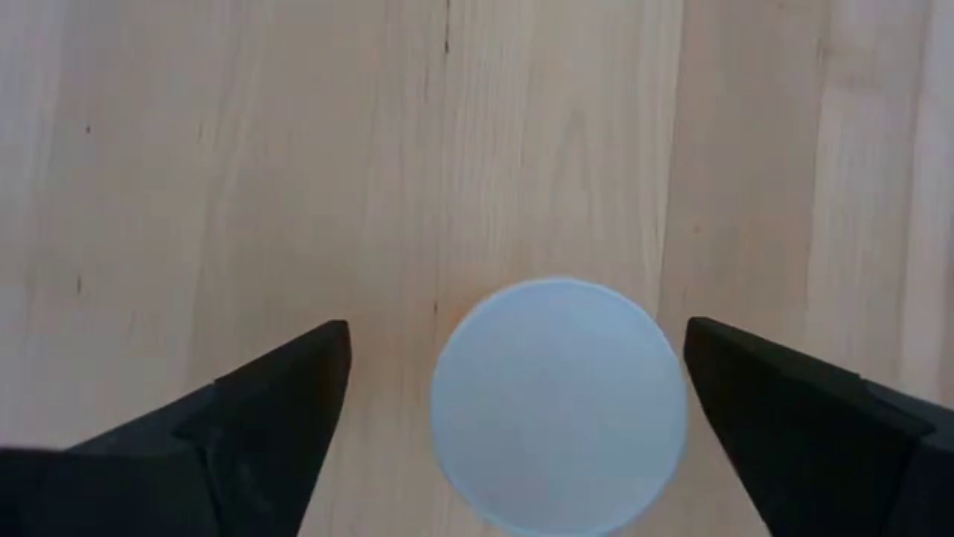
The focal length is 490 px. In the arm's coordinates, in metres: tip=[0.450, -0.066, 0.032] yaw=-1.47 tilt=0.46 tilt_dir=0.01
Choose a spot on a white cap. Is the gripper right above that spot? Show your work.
White cap: at (558, 388)
Spot straight below the gripper: (520, 348)
Gap right in the image ≈ 0.002 m
Gap up in the image ≈ -0.005 m
Image right, in the arm's axes = (cos(yaw), sin(yaw)) = (cos(-1.47), sin(-1.47)) = (0.101, -0.995)
Image up, in the arm's axes = (-sin(yaw), cos(yaw)) = (0.995, 0.101)
Move = gap right · image right + gap up · image up = 0.002 · (0.101, -0.995) + (-0.005) · (0.995, 0.101) = (-0.005, -0.002) m
Target = tip + move = (0.450, -0.066) + (-0.005, -0.002) = (0.445, -0.068) m
Distance to move = √((-0.005)² + (-0.002)²) = 0.005 m
Lined up (within 0.02 m)? 0.005 < 0.02, so yes
